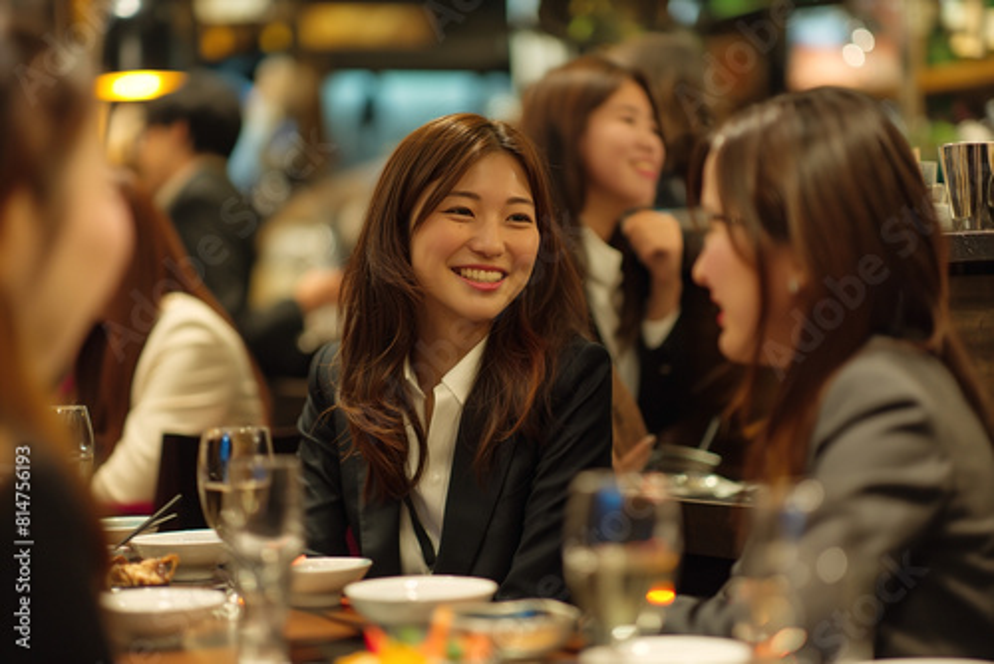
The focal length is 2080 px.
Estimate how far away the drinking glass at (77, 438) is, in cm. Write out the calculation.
Edges: (60, 405), (89, 481)
Physical span ~ 8.9 cm
Apparent span = sqrt((89 - 60)**2 + (481 - 405)**2) = 81 px
Distance = focal length * physical span / apparent span = 2080 * 8.9 / 81 = 228.5 cm
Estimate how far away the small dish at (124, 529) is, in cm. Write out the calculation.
Edges: (101, 521), (148, 517)
Physical span ~ 5.3 cm
Apparent span = sqrt((148 - 101)**2 + (521 - 517)**2) = 47 px
Distance = focal length * physical span / apparent span = 2080 * 5.3 / 47 = 234.6 cm
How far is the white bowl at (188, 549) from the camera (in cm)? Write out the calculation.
Edges: (136, 553), (225, 546)
Physical span ~ 9.5 cm
Apparent span = sqrt((225 - 136)**2 + (553 - 546)**2) = 89 px
Distance = focal length * physical span / apparent span = 2080 * 9.5 / 89 = 222.0 cm
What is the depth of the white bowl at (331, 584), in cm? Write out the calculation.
Edges: (292, 565), (371, 565)
Physical span ~ 7.8 cm
Apparent span = 371 - 292 = 79 px
Distance = focal length * physical span / apparent span = 2080 * 7.8 / 79 = 205.4 cm
